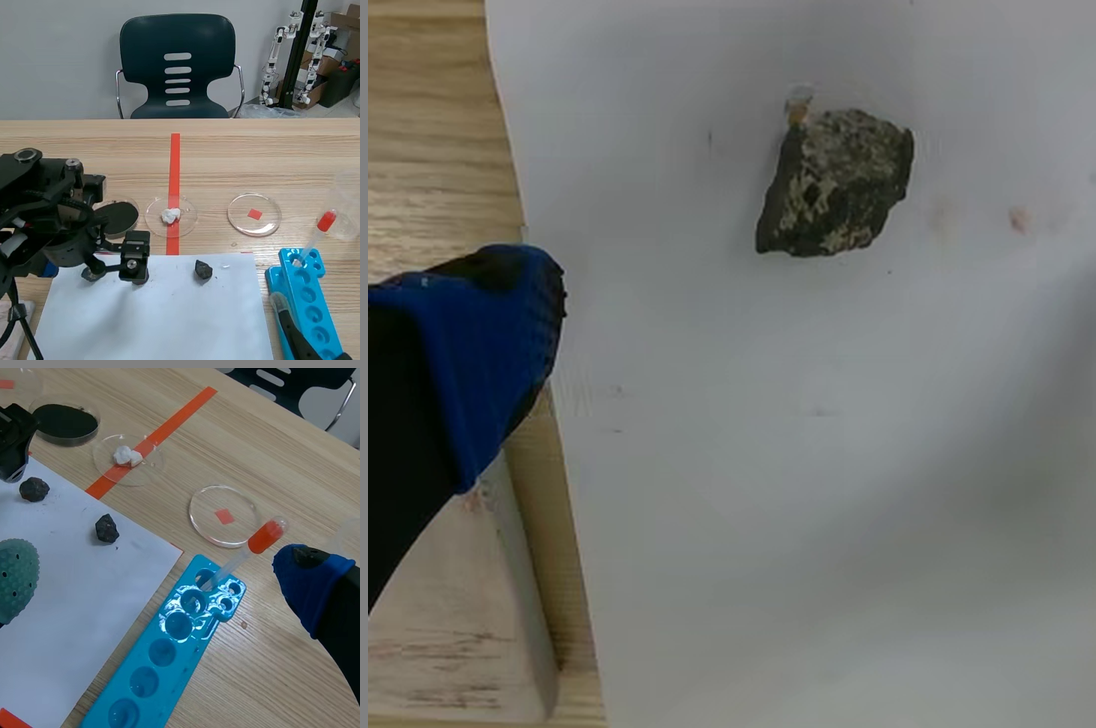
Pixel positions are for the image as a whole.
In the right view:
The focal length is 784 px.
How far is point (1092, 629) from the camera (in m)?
0.184
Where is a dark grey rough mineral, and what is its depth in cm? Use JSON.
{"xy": [833, 177], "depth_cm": 11.6}
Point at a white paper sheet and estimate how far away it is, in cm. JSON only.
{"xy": [805, 534], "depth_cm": 17.6}
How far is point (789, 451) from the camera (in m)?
0.166
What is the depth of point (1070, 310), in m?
0.146
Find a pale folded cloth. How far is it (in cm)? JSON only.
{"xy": [446, 635], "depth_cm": 18.0}
